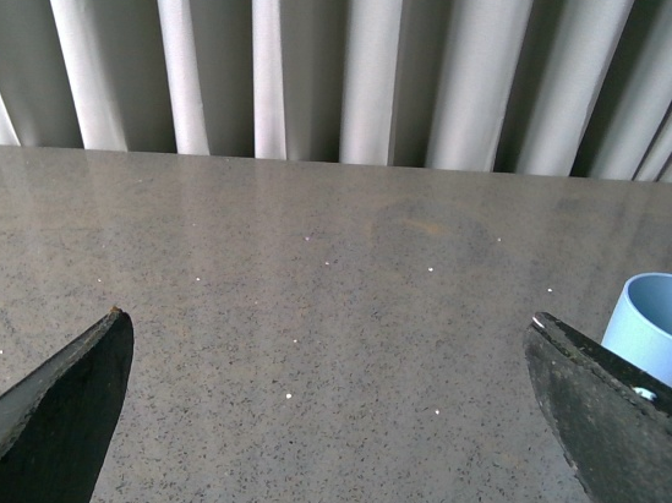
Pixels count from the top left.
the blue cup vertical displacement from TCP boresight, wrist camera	0.15m down
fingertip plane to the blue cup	0.16m
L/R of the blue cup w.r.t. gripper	right
